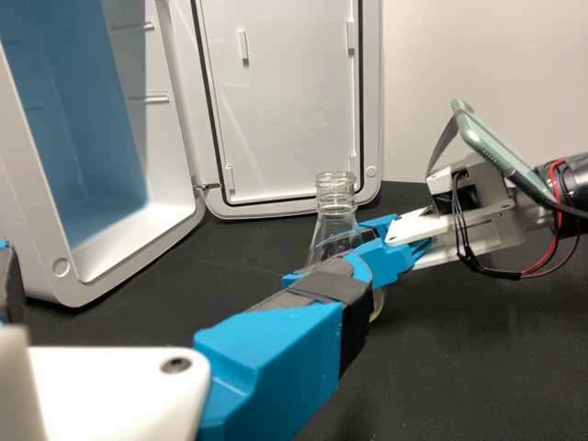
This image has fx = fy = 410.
<question>Which is nearest the camera out of pixel column 258, row 274 and pixel column 405, row 36?</question>
<answer>pixel column 258, row 274</answer>
<question>What's the z-distance of pixel column 357, row 36 from the camera in m?</question>
<answer>0.544</answer>
<question>Give an estimate of the distance between pixel column 115, row 50 and pixel column 357, row 36. In m, please.</question>
<answer>0.325</answer>
<question>Can you tell how far pixel column 115, row 50 is from the camera in m?</question>
<answer>0.561</answer>
<question>depth from camera for pixel column 469, row 21
In m, please.</question>
<answer>0.617</answer>
<question>Give me the range from the camera to pixel column 91, row 180. In m, please.</question>
<answer>0.680</answer>
<question>What's the as-the-crow-flies distance from pixel column 405, row 36 to pixel column 39, row 110 in m?</question>
<answer>0.569</answer>
